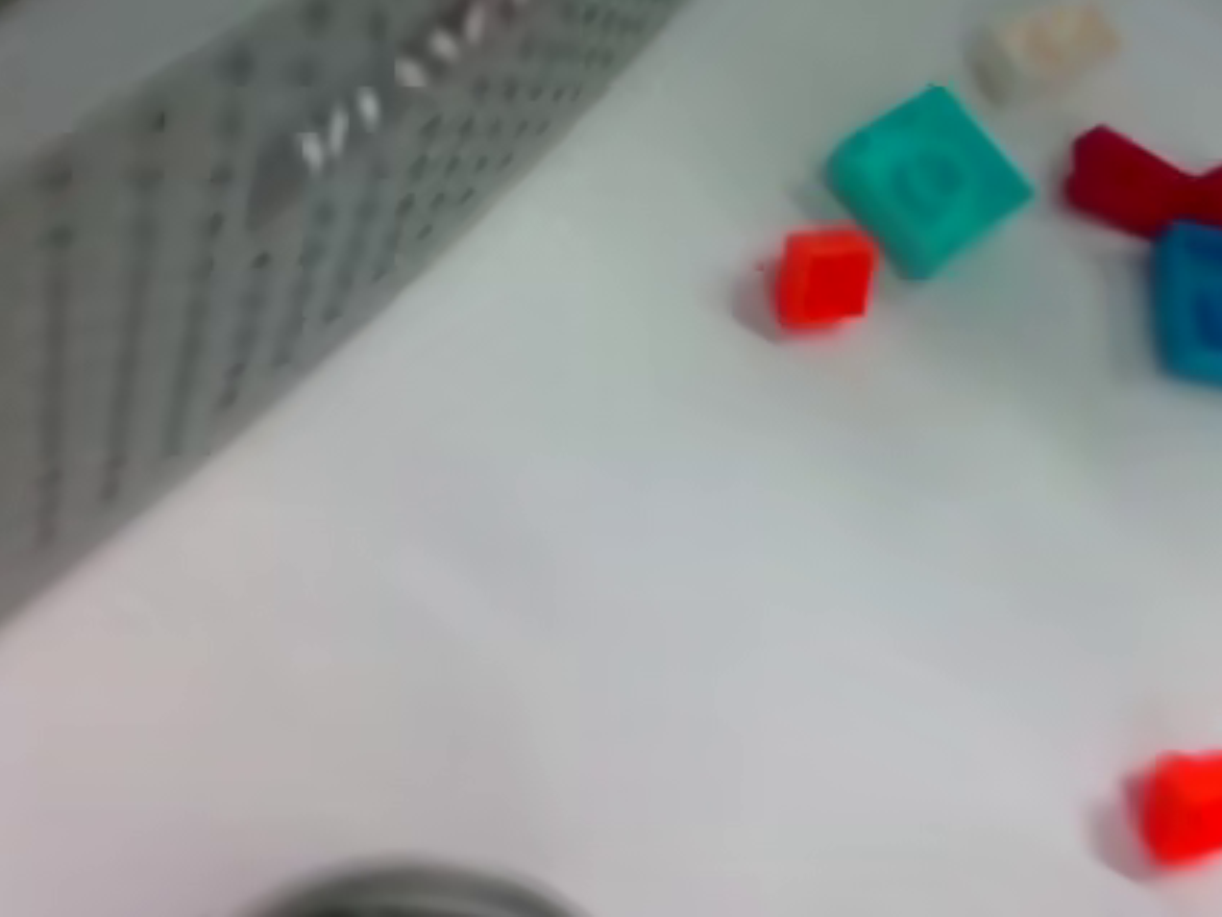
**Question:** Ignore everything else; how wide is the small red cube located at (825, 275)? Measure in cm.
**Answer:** 1.8 cm

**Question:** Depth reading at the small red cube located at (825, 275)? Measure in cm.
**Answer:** 33.3 cm

